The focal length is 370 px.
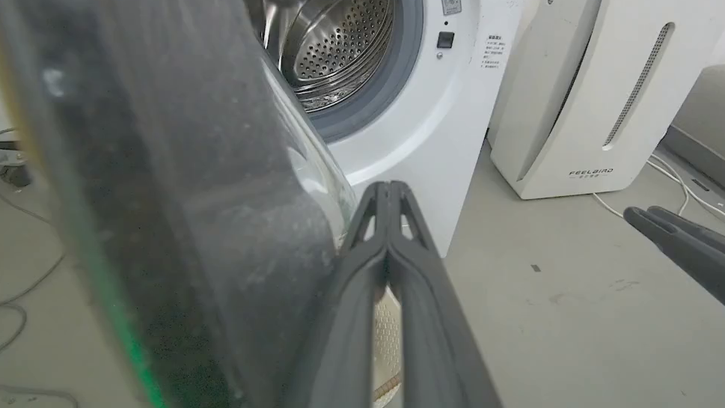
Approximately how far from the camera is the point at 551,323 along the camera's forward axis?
27.98 inches

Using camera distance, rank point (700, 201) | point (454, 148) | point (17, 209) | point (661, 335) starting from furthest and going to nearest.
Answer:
point (700, 201) > point (17, 209) > point (661, 335) > point (454, 148)

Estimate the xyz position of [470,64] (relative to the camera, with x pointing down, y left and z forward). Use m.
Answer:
(-0.197, -0.152, 0.493)

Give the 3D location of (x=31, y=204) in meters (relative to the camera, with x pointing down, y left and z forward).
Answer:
(0.001, 0.762, 0.879)

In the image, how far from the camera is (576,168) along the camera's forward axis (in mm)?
923

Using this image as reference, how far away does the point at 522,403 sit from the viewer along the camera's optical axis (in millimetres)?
598

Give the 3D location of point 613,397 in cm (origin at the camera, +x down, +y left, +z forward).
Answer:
(33.3, -42.6, 60.4)

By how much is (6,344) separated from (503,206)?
1.045 meters

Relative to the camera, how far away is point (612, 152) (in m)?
0.896

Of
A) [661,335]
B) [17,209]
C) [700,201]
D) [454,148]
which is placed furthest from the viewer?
[700,201]

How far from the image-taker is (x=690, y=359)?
0.653 m

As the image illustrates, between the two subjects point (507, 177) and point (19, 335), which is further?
point (507, 177)

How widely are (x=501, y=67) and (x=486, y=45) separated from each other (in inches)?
1.85

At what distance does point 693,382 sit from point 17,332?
46.92 inches

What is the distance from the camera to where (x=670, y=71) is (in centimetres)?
73.6

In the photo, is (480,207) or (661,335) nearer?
(661,335)

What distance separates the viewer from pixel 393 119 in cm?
55.3

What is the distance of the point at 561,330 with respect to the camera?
2.293 ft

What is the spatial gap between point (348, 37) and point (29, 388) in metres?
0.838

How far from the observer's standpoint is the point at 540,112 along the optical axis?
853 mm

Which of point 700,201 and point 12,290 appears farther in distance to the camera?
point 700,201

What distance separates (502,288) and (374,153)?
42.3 centimetres

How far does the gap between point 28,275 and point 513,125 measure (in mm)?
1142
